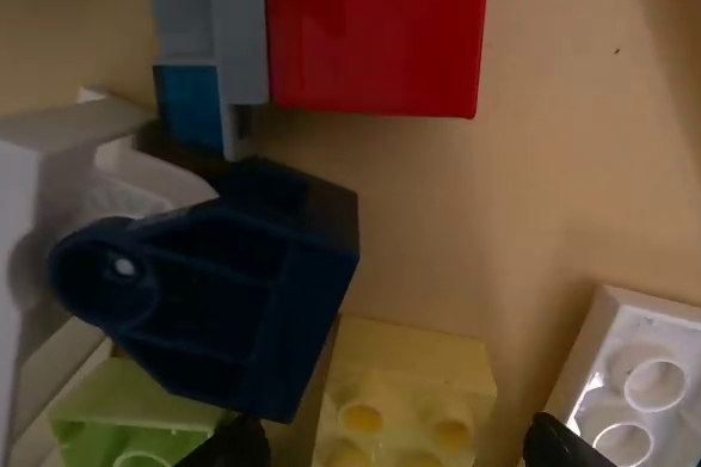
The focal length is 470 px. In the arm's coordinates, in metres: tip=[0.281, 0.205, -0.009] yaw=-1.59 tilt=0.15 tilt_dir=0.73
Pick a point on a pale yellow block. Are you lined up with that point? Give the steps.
Pale yellow block: pixel (400, 423)
Where the gripper would land: (394, 440)
Offset right in the picture ~ 0.001 m
Offset up in the picture ~ 0.006 m
Picture right, in the arm's axes = (cos(yaw), sin(yaw)) = (cos(-1.59), sin(-1.59)) = (-0.019, -1.000)
Picture up, in the arm's axes = (-sin(yaw), cos(yaw)) = (1.000, -0.019)
Move = offset right * picture right + offset up * picture up = 0.001 * (-0.019, -1.000) + 0.006 * (1.000, -0.019) = (0.006, -0.001) m
Goal = tip + move = (0.281, 0.205) + (0.006, -0.001) = (0.287, 0.204) m
Length of the move = sqrt(0.006**2 + (-0.001)**2) = 0.006 m
Lined up (within 0.02 m)? 0.006 < 0.02, so yes
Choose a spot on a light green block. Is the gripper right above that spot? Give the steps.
Light green block: pixel (133, 438)
Where the gripper would land: (394, 440)
Offset right in the picture ~ -0.048 m
Offset up in the picture ~ 0.006 m
Picture right, in the arm's axes = (cos(yaw), sin(yaw)) = (cos(-1.59), sin(-1.59)) = (-0.019, -1.000)
Picture up, in the arm's axes = (-sin(yaw), cos(yaw)) = (1.000, -0.019)
Move = offset right * picture right + offset up * picture up = -0.048 * (-0.019, -1.000) + 0.006 * (1.000, -0.019) = (0.007, 0.048) m
Goal = tip + move = (0.281, 0.205) + (0.007, 0.048) = (0.288, 0.253) m
Length of the move = sqrt(0.007**2 + 0.048**2) = 0.049 m
Lined up (within 0.02 m)? 0.049 >= 0.02, so no
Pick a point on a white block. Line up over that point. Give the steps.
White block: pixel (633, 398)
Where the gripper would land: (394, 440)
Offset right in the picture ~ 0.050 m
Offset up in the picture ~ 0.005 m
Picture right, in the arm's axes = (cos(yaw), sin(yaw)) = (cos(-1.59), sin(-1.59)) = (-0.019, -1.000)
Picture up, in the arm's axes = (-sin(yaw), cos(yaw)) = (1.000, -0.019)
Move = offset right * picture right + offset up * picture up = 0.050 * (-0.019, -1.000) + 0.005 * (1.000, -0.019) = (0.004, -0.050) m
Goal = tip + move = (0.281, 0.205) + (0.004, -0.050) = (0.285, 0.155) m
Length of the move = sqrt(0.004**2 + (-0.050)**2) = 0.050 m
Lined up before moving (within 0.02 m)? 0.050 >= 0.02, so no
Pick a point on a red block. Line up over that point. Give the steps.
Red block: pixel (376, 41)
Where the gripper would land: (394, 440)
Offset right in the picture ~ -0.001 m
Offset up in the picture ~ 0.072 m
Picture right, in the arm's axes = (cos(yaw), sin(yaw)) = (cos(-1.59), sin(-1.59)) = (-0.019, -1.000)
Picture up, in the arm's axes = (-sin(yaw), cos(yaw)) = (1.000, -0.019)
Move = offset right * picture right + offset up * picture up = -0.001 * (-0.019, -1.000) + 0.072 * (1.000, -0.019) = (0.072, 0.000) m
Goal = tip + move = (0.281, 0.205) + (0.072, 0.000) = (0.353, 0.205) m
Length of the move = sqrt(0.072**2 + 0.000**2) = 0.072 m
Lined up before moving (within 0.02 m)? 0.072 >= 0.02, so no
